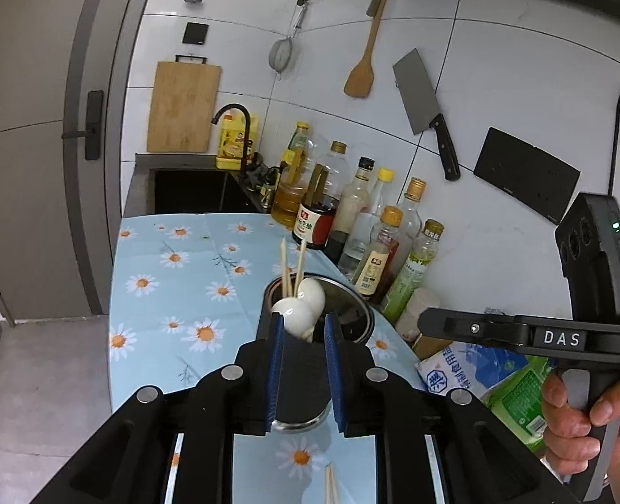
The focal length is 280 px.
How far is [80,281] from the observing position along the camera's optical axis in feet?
3.408

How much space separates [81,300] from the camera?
1.088 meters

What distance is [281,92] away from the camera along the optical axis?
95.2 cm

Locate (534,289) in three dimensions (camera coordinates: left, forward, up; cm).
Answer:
(-34.3, 31.8, -5.7)

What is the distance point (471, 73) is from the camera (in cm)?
35.6

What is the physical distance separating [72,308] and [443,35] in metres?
1.865

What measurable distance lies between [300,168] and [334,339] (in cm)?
63.2

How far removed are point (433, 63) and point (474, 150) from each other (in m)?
0.206

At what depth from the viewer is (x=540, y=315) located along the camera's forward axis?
0.306 metres

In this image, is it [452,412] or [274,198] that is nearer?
[452,412]

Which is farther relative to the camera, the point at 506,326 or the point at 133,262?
the point at 133,262

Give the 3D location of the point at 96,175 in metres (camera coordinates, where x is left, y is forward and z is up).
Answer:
(0.871, 0.854, 0.315)

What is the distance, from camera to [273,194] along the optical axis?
806 millimetres

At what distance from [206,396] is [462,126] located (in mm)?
518

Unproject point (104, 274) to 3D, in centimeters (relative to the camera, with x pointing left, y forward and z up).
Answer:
(102.5, 110.2, -11.4)

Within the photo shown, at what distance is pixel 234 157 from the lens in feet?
3.415

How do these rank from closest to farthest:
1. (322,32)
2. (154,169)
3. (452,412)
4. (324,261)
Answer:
1. (452,412)
2. (324,261)
3. (322,32)
4. (154,169)

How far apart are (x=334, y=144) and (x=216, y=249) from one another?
13.70 inches

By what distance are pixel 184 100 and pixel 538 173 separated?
109.4 cm

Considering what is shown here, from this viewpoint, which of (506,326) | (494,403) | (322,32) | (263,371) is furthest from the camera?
(322,32)

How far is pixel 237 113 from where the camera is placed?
3.204 feet

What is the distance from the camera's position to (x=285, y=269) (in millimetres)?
270

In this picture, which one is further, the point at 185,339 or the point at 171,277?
the point at 171,277
